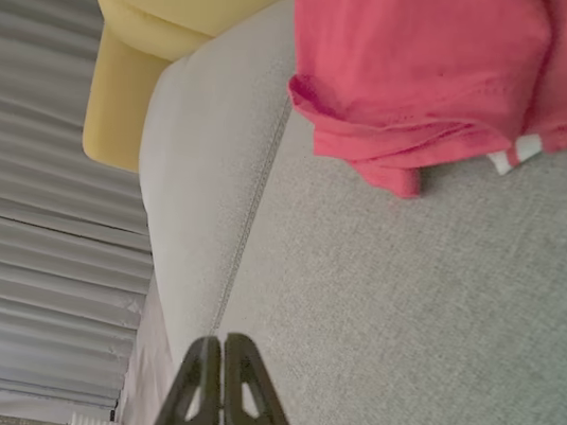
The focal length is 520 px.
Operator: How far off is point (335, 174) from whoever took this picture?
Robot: I'd estimate 28.9 cm.
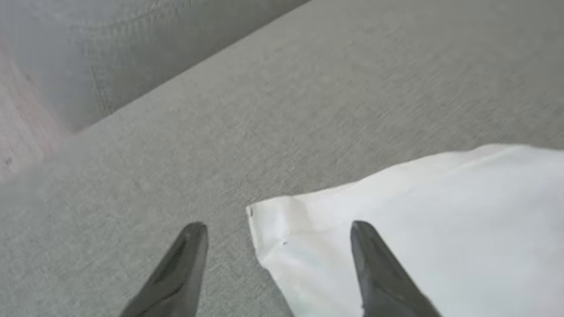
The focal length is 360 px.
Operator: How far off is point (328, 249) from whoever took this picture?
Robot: I'd estimate 16.3 cm.
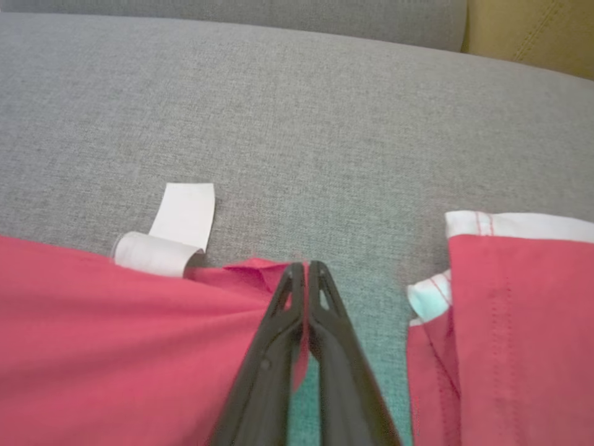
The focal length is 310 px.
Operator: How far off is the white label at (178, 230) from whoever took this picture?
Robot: I'd estimate 13.9 cm.
